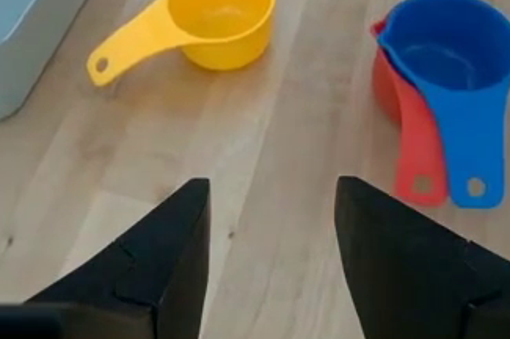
Suppose the gripper grabbed at its current spot and missed the red cup @ [408, 138]; from the camera's view, was the red cup @ [408, 138] to the right or left of the miss?
Right
Which way should a virtual pan shift the view, left or right, so that the dark blue cup @ [449, 55] drifts toward the centre?
Right
